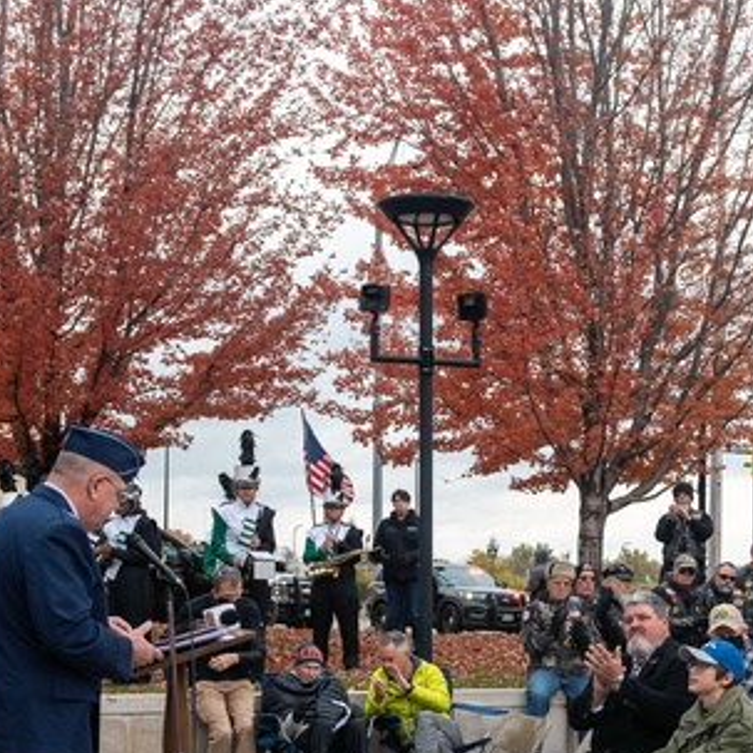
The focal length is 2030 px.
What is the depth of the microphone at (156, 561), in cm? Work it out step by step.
Opposite edges: (128, 534), (187, 593)
True span across the view ≈ 30.1 cm
Apparent span = √((187 − 128)² + (593 − 534)²) = 83 px
Depth = focal length × true span ÷ apparent span = 2030 × 30.1 ÷ 83 = 736.2 cm
